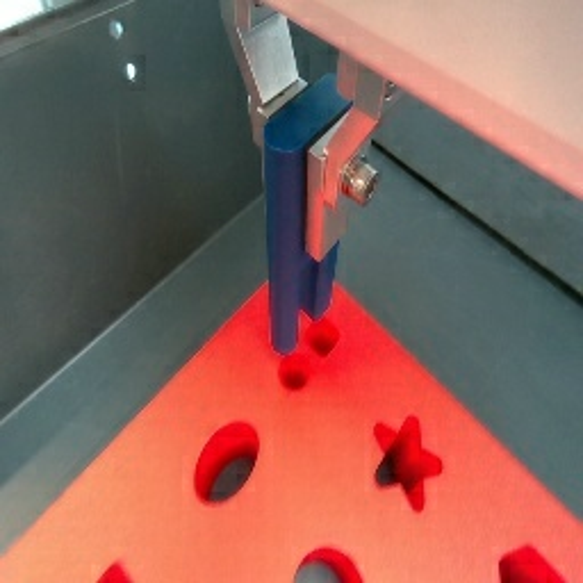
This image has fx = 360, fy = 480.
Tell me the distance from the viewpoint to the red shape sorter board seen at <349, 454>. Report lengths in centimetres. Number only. 18.8
